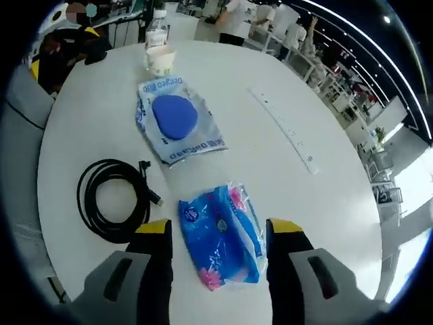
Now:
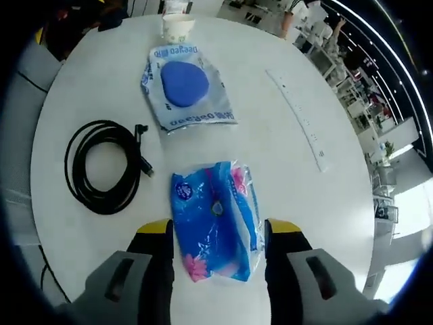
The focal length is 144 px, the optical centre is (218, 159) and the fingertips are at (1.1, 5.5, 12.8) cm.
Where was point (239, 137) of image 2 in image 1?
[232, 158]
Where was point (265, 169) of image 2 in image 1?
[260, 183]
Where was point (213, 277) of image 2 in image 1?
[227, 284]
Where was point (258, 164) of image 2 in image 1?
[252, 179]
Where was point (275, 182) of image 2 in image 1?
[271, 192]
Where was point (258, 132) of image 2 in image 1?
[248, 150]
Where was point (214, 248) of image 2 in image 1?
[224, 259]
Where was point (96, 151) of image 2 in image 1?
[104, 188]
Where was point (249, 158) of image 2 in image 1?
[244, 175]
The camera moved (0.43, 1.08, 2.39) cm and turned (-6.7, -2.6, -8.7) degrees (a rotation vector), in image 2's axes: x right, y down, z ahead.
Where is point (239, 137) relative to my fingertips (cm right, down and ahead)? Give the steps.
Same point in image 1: (232, 158)
Lens distortion: small
Corrected for the turn = (232, 158) rotated by (6.7, 2.6, 8.7) degrees = (240, 144)
Disparity in y = 144 - 137 = 7 px, too small to triangulate
Depth by eye: about 23.6 cm
Right of the camera: about 3.6 cm
Down from the camera: about -3.8 cm
Offset = (right, down, depth) - fingertips = (3.6, -3.8, 23.6) - (1.1, 5.5, 12.8) = (2.5, -9.3, 10.8) cm
Between the fingers? no
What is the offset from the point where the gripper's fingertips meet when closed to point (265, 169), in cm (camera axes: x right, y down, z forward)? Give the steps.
Same point in image 1: (260, 183)
Lens distortion: small
Corrected for the turn = (260, 183) rotated by (6.7, 2.6, 8.7) degrees = (264, 173)
Disparity in y = 173 - 169 = 4 px, too small to triangulate
Depth by eye: about 22.9 cm
Right of the camera: about 7.8 cm
Down from the camera: about 1.6 cm
Offset = (right, down, depth) - fingertips = (7.8, 1.6, 22.9) - (1.1, 5.5, 12.8) = (6.7, -3.9, 10.1) cm
Between the fingers? no
